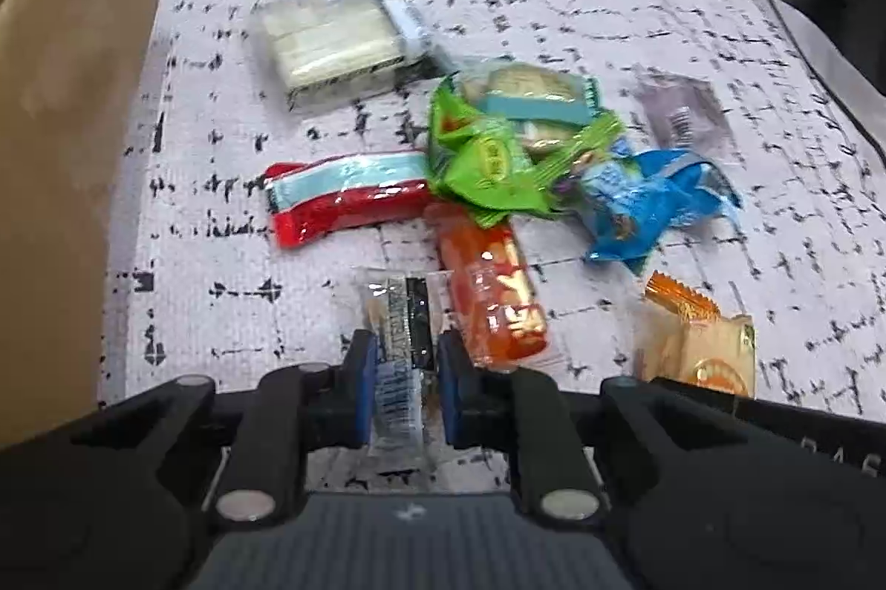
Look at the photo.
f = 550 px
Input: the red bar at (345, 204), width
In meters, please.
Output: 0.025
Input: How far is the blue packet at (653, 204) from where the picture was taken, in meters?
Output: 0.192
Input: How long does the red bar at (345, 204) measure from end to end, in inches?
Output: 2.2
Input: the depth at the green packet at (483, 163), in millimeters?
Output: 170
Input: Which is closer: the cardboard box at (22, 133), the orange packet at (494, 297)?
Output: cardboard box
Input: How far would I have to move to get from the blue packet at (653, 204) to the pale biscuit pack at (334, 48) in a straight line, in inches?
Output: 5.4
